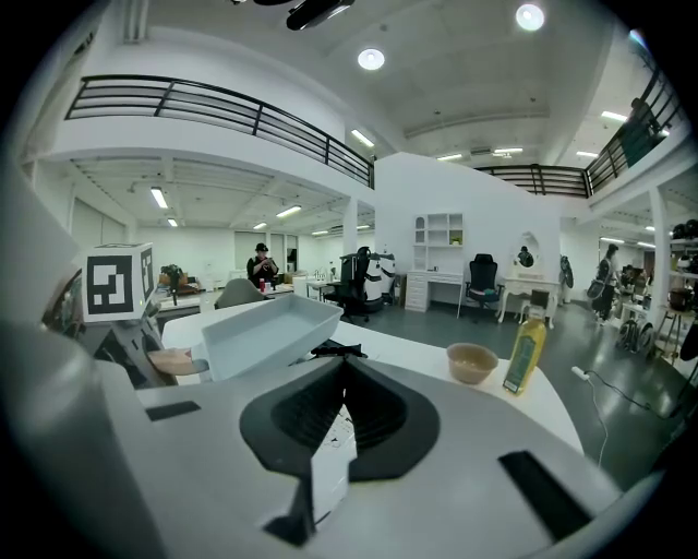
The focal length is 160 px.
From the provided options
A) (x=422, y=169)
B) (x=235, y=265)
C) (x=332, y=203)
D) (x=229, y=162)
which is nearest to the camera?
(x=229, y=162)

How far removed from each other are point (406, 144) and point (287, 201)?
5.027m

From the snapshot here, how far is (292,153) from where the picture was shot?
239.7cm

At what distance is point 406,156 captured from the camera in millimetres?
3190

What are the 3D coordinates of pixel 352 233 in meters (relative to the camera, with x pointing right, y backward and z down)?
(0.070, -3.526, -0.956)

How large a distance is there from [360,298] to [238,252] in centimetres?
607.9

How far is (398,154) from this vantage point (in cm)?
329.1

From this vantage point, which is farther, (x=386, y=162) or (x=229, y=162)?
(x=386, y=162)

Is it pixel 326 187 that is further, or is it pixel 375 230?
pixel 375 230

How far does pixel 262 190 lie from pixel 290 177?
3.567 ft

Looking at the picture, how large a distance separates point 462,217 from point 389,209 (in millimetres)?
1605

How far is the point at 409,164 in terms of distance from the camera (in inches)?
124.90

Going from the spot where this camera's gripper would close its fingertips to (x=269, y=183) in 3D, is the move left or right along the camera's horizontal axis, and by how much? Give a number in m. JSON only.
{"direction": "left", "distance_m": 1.618}

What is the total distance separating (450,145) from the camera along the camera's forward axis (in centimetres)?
496.8

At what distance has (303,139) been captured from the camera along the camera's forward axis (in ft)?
8.473

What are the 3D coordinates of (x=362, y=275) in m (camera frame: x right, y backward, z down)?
(0.189, -2.366, -0.014)

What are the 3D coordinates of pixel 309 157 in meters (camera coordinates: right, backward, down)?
(-0.750, -2.610, -2.205)

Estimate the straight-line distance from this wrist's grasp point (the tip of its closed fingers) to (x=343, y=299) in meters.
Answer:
2.238

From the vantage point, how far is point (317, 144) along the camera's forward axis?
9.195 feet

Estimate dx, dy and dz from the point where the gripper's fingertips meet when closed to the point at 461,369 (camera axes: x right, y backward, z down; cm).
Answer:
(23.6, -16.4, 13.7)

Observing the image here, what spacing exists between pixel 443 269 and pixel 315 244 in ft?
17.663

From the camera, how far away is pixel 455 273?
103.70 inches

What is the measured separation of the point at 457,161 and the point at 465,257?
19.331 feet

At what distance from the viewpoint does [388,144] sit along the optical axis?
4347 millimetres

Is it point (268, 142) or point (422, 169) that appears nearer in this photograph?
point (268, 142)

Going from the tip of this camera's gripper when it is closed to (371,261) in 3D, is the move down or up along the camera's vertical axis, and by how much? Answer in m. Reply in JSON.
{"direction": "up", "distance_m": 0.316}

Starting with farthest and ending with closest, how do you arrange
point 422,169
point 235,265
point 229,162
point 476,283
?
1. point 235,265
2. point 422,169
3. point 476,283
4. point 229,162
